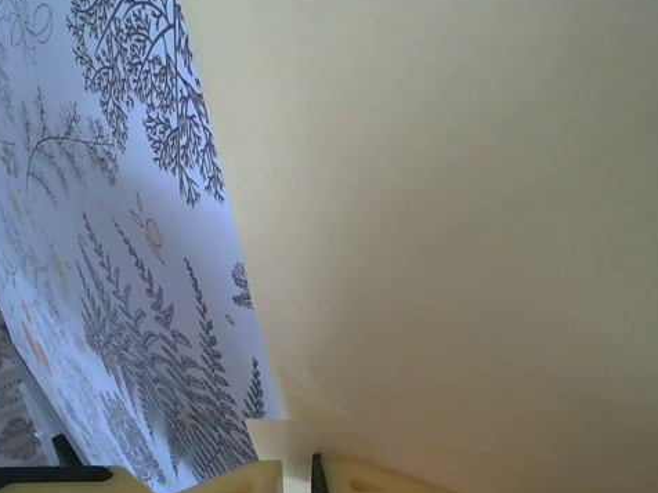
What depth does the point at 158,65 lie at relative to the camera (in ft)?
0.332

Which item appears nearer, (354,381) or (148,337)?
(354,381)

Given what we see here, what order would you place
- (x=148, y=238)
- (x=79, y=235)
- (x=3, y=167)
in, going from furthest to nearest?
(x=3, y=167)
(x=79, y=235)
(x=148, y=238)

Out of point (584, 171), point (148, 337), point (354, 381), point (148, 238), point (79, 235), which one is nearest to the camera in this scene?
point (584, 171)

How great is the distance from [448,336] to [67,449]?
473 millimetres

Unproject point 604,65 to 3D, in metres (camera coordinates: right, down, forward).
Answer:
(0.022, -0.014, 0.044)

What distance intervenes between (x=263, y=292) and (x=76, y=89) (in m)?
0.085

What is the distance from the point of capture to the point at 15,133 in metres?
0.211

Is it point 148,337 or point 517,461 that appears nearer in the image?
point 517,461

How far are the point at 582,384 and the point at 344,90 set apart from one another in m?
0.042

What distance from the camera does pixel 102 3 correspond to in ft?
0.364

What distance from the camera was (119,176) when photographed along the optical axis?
0.445 feet

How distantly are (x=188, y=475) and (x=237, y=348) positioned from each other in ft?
0.293

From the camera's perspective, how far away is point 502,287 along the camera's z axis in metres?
0.058

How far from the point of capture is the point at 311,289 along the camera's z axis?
0.277 feet

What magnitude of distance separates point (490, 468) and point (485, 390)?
12 millimetres

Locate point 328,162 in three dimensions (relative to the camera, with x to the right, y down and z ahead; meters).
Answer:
(0.000, -0.011, 0.072)

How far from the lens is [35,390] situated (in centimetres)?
51.5

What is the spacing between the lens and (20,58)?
0.562 feet

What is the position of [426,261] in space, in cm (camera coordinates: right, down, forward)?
(1.1, 0.2, 6.5)

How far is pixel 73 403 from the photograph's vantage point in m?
0.339

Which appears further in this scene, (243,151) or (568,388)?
(243,151)
